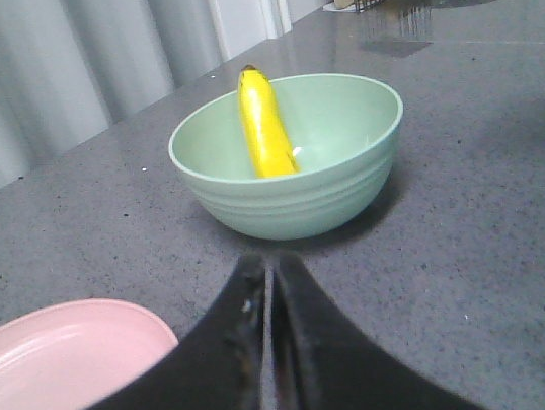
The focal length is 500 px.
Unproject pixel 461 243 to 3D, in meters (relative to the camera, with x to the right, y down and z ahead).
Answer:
(0.147, 0.029, 0.395)

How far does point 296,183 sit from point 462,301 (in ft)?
0.455

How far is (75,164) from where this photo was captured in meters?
0.632

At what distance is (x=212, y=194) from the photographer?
36.1cm

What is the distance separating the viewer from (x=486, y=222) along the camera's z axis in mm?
409

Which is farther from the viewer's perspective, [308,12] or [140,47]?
[308,12]

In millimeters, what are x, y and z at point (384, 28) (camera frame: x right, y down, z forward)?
(199, -313, 876)

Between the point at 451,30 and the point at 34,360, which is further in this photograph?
the point at 451,30

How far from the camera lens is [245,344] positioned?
75mm

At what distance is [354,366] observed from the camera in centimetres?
6.8

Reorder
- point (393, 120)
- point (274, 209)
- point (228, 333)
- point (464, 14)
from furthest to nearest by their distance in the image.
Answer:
point (464, 14)
point (393, 120)
point (274, 209)
point (228, 333)

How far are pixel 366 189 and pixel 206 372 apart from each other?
0.316 m

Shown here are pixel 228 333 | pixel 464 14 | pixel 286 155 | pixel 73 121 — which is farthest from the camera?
pixel 464 14

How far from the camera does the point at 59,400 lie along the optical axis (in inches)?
13.14

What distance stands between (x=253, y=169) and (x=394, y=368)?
437 millimetres

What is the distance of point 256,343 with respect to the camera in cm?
7.7

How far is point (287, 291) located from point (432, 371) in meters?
0.250

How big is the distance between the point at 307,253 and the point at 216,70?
531 mm

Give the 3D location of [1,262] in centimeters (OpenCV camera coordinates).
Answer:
(-25.9, 5.4, 48.2)

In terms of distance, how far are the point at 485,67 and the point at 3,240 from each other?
621 mm

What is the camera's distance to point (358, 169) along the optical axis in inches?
13.63

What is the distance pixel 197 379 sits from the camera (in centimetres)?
6.4

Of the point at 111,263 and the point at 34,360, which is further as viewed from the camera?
the point at 111,263
